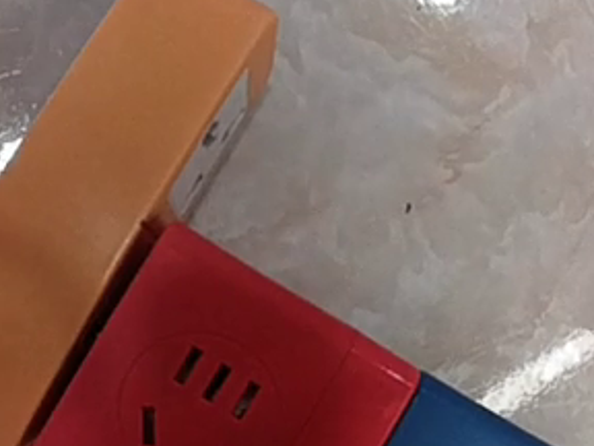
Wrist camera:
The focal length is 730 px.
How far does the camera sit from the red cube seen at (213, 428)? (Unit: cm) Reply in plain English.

From the viewpoint of this photo, the red cube seen at (213, 428) is 13.5 cm away.

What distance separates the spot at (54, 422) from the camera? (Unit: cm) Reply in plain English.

The distance between the camera and the spot at (54, 422) comes out to 13.2 cm.

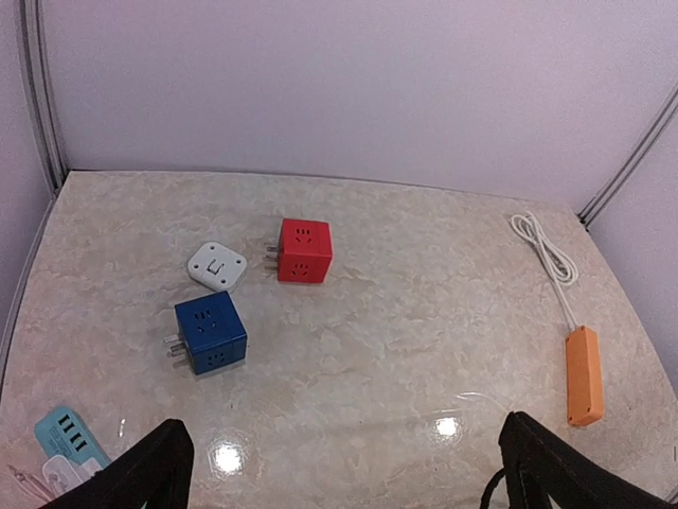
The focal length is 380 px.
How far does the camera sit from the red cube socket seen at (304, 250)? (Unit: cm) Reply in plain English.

From the viewpoint of this photo, the red cube socket seen at (304, 250) is 43.7 cm away.

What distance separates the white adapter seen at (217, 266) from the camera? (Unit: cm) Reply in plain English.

The distance between the camera and the white adapter seen at (217, 266) comes out to 44.1 cm.

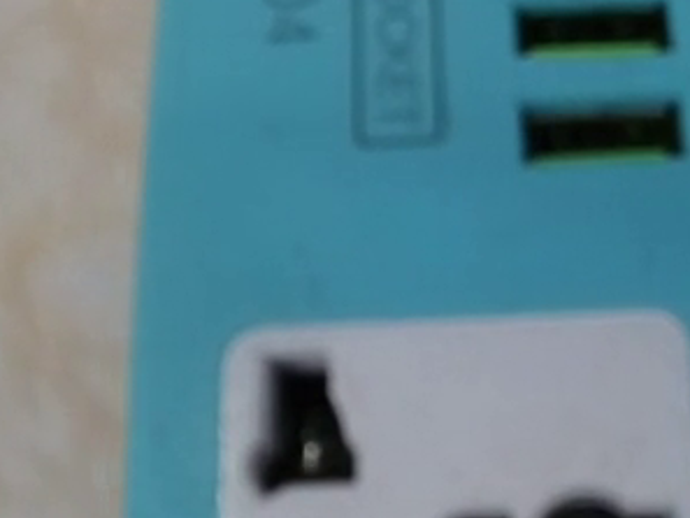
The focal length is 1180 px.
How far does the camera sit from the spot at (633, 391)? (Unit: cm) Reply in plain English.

From the viewpoint of this photo, the spot at (633, 391) is 7.9 cm away.

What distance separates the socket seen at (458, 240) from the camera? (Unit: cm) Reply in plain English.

The distance between the camera and the socket seen at (458, 240) comes out to 8.5 cm.

